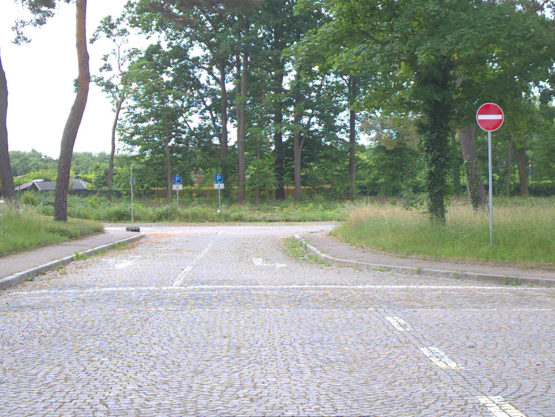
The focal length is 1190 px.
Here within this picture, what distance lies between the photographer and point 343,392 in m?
8.98

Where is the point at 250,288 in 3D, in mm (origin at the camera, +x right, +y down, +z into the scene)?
(-432, 1275, 19002)

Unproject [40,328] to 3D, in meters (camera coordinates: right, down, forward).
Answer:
(-2.64, 1.32, 13.27)

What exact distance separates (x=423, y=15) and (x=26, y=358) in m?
17.8

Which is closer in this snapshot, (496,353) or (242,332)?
(496,353)

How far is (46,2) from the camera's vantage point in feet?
161

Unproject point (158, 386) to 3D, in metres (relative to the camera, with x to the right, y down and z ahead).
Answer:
(-0.92, 1.37, 9.23)

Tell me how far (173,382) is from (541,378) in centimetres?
300

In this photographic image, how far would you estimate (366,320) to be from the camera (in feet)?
46.7

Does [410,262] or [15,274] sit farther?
[410,262]

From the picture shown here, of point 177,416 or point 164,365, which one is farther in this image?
point 164,365

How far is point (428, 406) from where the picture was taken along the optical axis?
329 inches

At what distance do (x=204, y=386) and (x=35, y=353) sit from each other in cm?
239

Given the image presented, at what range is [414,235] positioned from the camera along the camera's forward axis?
2918cm

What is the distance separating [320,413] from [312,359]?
2822 mm

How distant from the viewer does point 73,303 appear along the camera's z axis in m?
16.9

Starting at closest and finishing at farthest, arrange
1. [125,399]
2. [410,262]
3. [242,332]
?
[125,399]
[242,332]
[410,262]

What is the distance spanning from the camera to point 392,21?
2983 centimetres

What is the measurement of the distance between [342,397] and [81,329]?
16.4 feet

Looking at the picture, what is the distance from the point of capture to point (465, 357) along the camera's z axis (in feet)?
36.3

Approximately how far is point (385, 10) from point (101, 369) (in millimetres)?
21278

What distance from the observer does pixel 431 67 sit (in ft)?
96.7

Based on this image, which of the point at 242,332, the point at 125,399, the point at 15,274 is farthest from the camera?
the point at 15,274
